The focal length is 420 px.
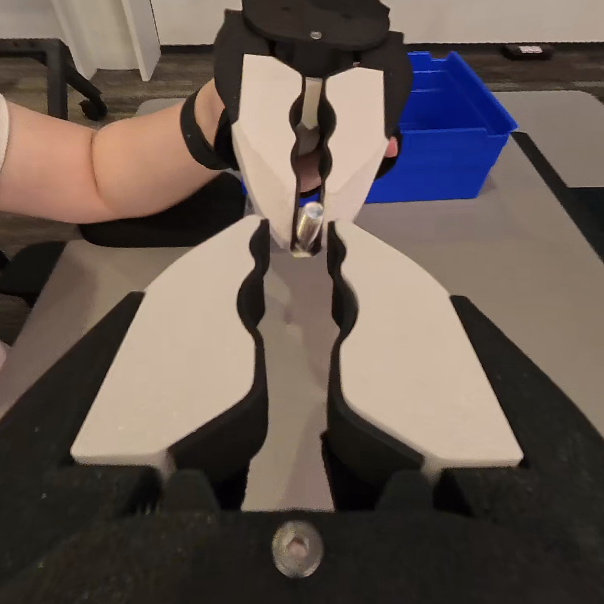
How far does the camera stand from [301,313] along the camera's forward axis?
0.40m

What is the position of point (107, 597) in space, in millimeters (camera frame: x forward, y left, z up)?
(48, 21, -30)

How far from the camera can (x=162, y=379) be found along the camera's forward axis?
0.07m

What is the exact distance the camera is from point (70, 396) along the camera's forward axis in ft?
0.24

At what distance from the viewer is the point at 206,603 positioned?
0.05 m

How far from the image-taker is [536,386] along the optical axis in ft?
0.25

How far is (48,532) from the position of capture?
0.06 m

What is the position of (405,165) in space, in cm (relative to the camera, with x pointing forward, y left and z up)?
(45.2, -11.4, 15.5)

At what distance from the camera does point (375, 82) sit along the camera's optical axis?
0.18 meters

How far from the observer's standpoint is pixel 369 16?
0.627ft

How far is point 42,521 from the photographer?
58 mm
